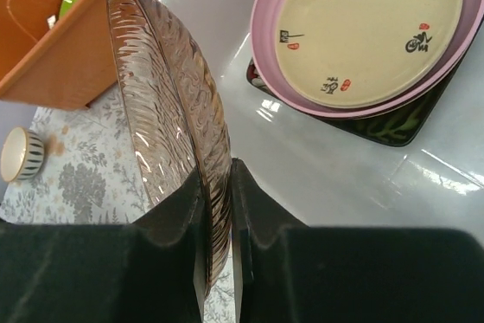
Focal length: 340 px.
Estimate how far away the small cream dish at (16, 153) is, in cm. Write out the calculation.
Actual span: about 10.7 cm
Opposite edges: (22, 127), (22, 181)
Apparent span = 181 - 127 = 54 px
Distance from the camera = focal length * actual span / apparent span = 340 * 10.7 / 54 = 67.4 cm
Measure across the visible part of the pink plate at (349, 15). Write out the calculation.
Actual span: about 19.5 cm
Opposite edges: (252, 15), (483, 15)
Apparent span = 483 - 252 = 231 px
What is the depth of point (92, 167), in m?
0.590
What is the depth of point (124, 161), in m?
0.542
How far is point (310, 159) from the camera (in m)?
0.358
